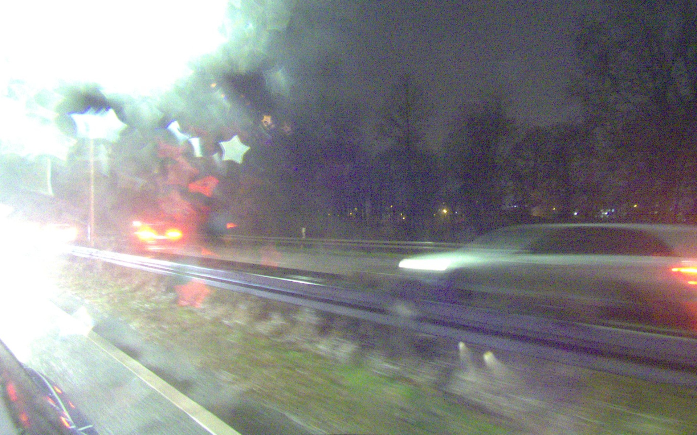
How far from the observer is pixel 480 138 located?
29.9 m

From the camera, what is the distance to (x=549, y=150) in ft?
86.0

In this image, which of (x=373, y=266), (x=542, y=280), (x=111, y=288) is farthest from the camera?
(x=373, y=266)

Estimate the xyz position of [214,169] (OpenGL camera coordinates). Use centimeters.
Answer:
(-1903, 676, -5336)

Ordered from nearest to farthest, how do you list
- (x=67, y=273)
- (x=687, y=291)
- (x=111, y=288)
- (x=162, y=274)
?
(x=687, y=291)
(x=162, y=274)
(x=111, y=288)
(x=67, y=273)

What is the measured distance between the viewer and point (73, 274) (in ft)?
32.7

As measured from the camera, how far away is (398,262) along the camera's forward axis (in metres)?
14.8

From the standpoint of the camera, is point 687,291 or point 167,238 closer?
point 687,291

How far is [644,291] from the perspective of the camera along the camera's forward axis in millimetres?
4539

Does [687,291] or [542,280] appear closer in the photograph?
[687,291]

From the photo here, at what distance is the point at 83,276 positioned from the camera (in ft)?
31.7

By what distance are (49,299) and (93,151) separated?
18.8 feet

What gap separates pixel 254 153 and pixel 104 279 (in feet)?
163

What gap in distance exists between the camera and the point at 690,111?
21.4m

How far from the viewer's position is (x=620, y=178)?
19.5 metres

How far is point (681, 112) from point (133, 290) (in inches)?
1131

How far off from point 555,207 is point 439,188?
15.0 metres

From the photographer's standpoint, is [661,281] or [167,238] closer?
[661,281]

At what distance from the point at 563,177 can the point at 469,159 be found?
271 inches

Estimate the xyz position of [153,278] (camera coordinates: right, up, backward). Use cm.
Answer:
(-421, -135, -805)

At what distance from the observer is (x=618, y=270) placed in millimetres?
4735

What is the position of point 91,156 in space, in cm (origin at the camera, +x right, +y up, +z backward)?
(-783, 182, -1126)

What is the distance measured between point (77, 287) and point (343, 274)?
659 centimetres
